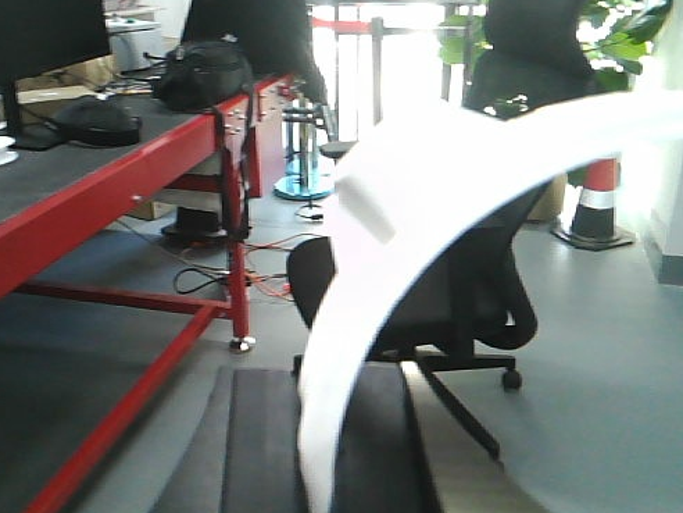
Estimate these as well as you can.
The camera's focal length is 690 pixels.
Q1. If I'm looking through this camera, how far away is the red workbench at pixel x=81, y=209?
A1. Around 112.0 cm.

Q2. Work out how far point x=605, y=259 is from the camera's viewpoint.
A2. Around 290.5 cm.

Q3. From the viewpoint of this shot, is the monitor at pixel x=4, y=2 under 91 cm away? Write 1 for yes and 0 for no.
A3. 0

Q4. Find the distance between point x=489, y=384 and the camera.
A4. Around 209.9 cm.

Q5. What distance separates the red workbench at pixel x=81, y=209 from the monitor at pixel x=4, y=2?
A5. Around 53.0 cm.

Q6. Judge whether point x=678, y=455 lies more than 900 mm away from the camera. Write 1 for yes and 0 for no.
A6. 1

